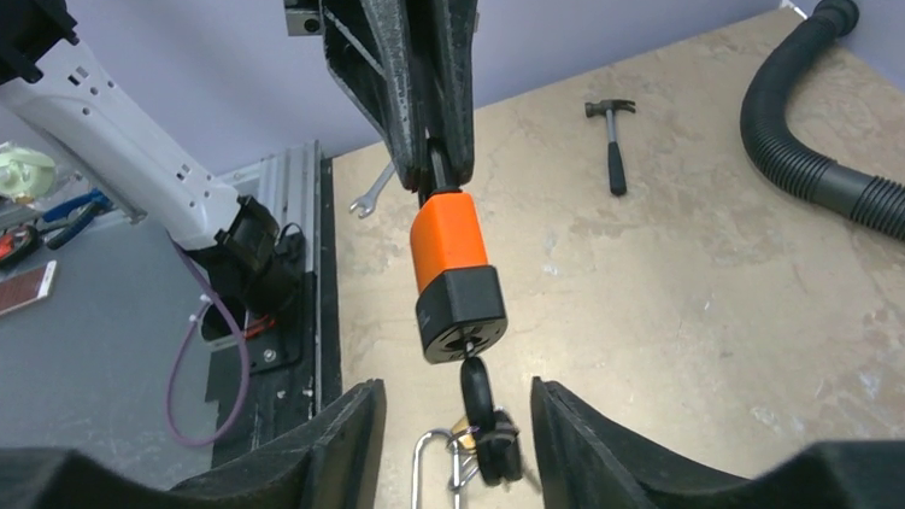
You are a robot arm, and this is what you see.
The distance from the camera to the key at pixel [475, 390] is 14.8 cm.
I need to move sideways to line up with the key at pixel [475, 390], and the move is 0.5 cm to the right.
